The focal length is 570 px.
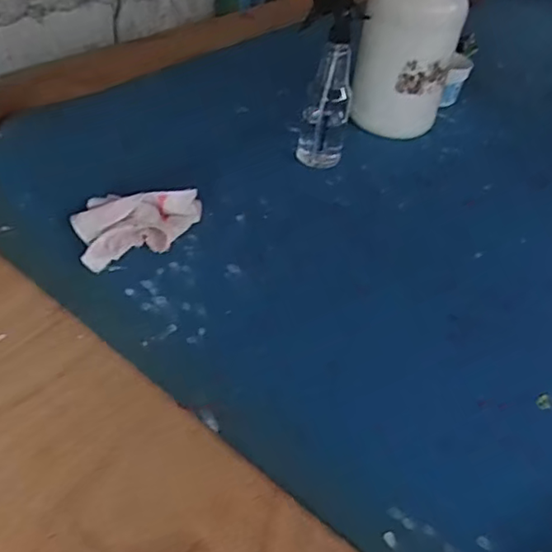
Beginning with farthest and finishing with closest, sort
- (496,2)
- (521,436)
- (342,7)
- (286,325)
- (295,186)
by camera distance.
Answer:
(496,2), (295,186), (342,7), (286,325), (521,436)

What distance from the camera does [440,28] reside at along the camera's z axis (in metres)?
0.859

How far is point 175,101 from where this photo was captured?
912mm

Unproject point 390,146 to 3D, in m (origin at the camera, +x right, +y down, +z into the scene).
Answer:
(0.190, -0.214, 0.962)

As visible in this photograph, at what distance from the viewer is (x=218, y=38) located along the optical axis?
3.993ft

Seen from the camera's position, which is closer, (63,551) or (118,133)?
(63,551)

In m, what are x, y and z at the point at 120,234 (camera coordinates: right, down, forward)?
(-0.191, -0.050, 0.707)

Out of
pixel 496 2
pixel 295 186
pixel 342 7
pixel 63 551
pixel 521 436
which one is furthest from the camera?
pixel 496 2

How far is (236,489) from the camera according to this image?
49.9 cm

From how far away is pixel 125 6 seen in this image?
1.278 m

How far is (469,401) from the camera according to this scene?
1.952 feet

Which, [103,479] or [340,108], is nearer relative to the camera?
[103,479]

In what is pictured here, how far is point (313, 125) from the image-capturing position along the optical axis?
85.9 cm

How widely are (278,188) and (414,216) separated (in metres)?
0.196

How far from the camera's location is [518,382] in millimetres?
611

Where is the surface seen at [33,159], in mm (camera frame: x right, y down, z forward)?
(-333, -159, 800)

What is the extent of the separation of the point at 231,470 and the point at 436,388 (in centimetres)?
23.6

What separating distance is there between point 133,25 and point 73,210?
738 millimetres

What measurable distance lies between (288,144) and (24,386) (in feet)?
1.768

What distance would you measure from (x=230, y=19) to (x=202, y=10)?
184 mm

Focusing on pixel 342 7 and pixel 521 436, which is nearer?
pixel 521 436

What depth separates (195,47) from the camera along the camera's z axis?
118.3 centimetres

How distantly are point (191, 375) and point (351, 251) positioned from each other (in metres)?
0.279
